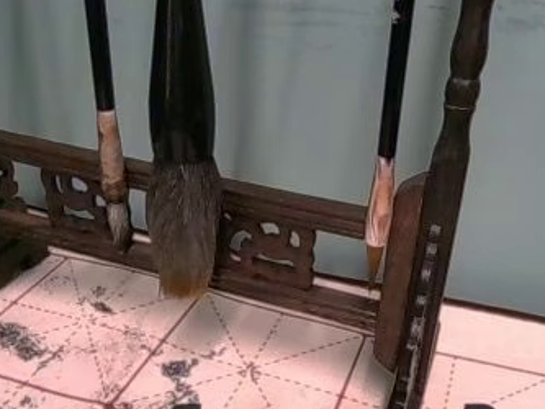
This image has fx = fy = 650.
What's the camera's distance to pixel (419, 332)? 0.251 m
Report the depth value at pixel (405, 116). 0.349 m
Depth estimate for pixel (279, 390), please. 0.315 m
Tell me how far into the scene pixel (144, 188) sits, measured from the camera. 0.287 m
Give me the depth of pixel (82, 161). 0.301 m
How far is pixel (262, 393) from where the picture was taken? 0.314 m
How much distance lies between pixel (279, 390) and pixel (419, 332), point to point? 0.093 m
